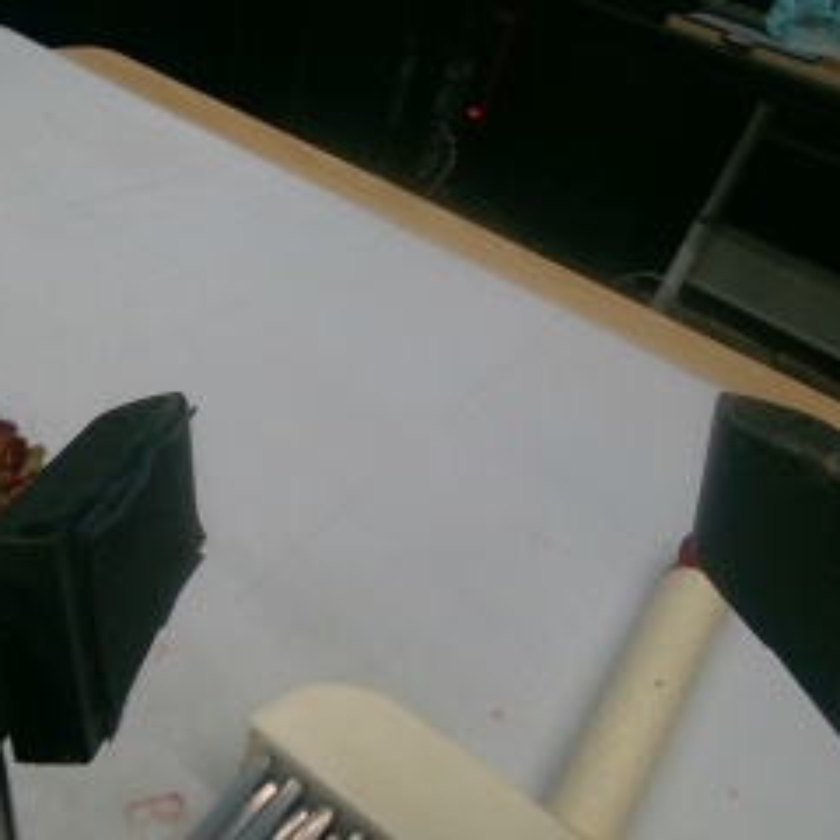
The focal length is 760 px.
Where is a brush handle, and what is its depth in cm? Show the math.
Pixel: (596, 796)
Edges: (608, 687), (674, 718)
Size in pixels = √((674 - 608)² + (718 - 687)²) = 73 px
Actual size ≈ 2.2 cm
Distance = focal length × actual size / size in pixels = 760 × 2.2 / 73 = 22.9 cm
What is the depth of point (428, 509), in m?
0.29
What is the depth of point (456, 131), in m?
1.88
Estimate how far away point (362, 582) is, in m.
0.26
